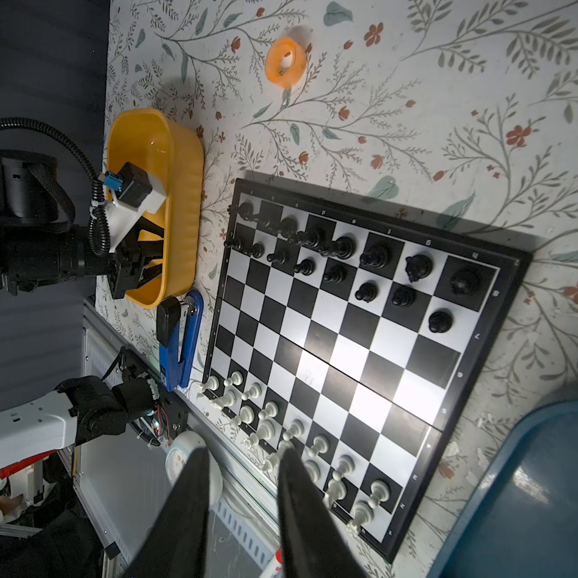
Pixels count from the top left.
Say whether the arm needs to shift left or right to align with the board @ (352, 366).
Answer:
right
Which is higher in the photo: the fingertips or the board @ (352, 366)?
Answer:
The board @ (352, 366).
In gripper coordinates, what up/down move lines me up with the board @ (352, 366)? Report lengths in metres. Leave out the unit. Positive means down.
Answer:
0.117
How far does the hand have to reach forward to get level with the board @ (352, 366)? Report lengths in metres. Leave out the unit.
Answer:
0.178
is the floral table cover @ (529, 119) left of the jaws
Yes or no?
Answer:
No.
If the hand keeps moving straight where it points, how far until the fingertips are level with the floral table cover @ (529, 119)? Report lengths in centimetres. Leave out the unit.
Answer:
17.9
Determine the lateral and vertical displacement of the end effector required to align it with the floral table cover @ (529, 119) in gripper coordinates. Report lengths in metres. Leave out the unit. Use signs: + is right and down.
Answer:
(0.195, -0.081)
